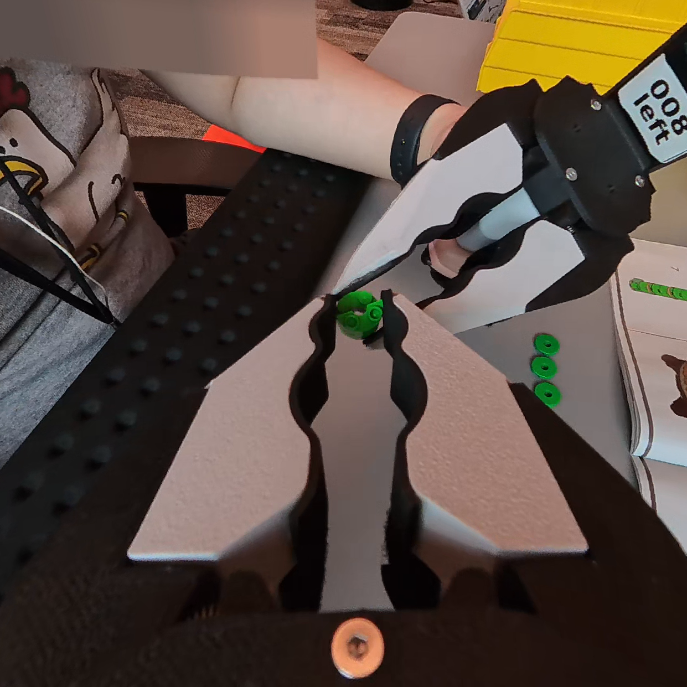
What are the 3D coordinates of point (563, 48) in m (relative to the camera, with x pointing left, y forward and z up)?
(-0.197, 0.384, 0.262)

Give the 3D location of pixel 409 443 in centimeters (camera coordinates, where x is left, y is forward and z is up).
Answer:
(-1.2, 8.1, -1.8)

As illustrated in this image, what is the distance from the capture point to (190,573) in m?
0.06

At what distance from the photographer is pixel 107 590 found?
0.06m

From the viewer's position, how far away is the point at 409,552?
0.22 m

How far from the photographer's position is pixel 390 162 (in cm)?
31.3

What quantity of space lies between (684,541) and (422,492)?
22.8 cm

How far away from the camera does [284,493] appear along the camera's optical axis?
0.240 ft

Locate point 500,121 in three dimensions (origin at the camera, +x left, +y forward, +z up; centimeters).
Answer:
(-6.5, 17.9, 9.1)

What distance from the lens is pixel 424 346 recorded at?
10.7 cm

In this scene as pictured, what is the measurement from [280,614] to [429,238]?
0.456 ft

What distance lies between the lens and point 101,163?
311 millimetres

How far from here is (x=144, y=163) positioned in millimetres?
567

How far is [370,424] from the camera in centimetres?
26.1

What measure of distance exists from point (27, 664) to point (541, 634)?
60 mm
